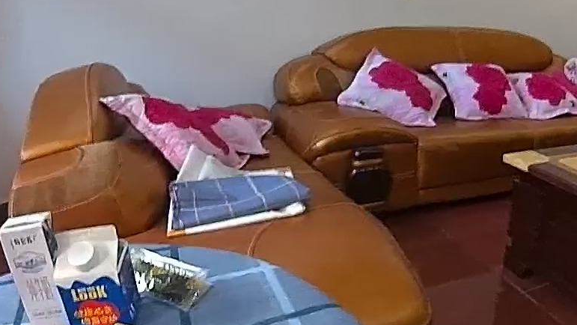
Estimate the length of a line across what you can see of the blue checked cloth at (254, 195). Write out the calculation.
Real size ≈ 37.6 cm
Opposite edges: (171, 206), (308, 189)
Apparent size = √((308 − 171)² + (206 − 189)²) = 138 px
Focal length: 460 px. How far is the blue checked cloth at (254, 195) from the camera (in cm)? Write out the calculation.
Distance from the camera = focal length × real size / apparent size = 460 × 37.6 / 138 = 125.3 cm
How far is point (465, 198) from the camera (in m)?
2.076
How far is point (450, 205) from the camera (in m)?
2.135
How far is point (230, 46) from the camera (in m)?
2.503
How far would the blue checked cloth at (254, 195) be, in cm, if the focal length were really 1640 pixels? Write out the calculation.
Distance from the camera = focal length × real size / apparent size = 1640 × 37.6 / 138 = 446.8 cm
